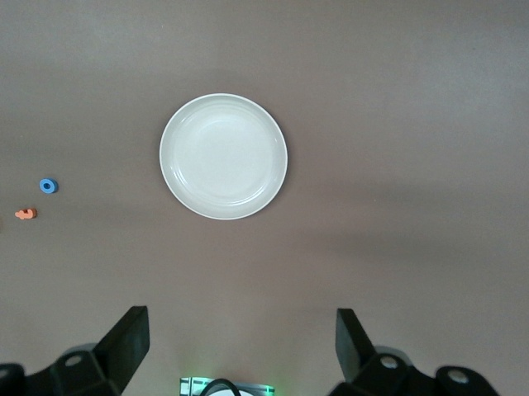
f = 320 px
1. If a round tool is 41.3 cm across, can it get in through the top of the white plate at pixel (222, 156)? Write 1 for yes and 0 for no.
0
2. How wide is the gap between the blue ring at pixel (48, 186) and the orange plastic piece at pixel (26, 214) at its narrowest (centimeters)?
4.0
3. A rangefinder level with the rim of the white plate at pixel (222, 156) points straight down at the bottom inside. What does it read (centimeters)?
1.8
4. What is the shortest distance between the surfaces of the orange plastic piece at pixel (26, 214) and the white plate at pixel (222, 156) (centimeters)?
24.4
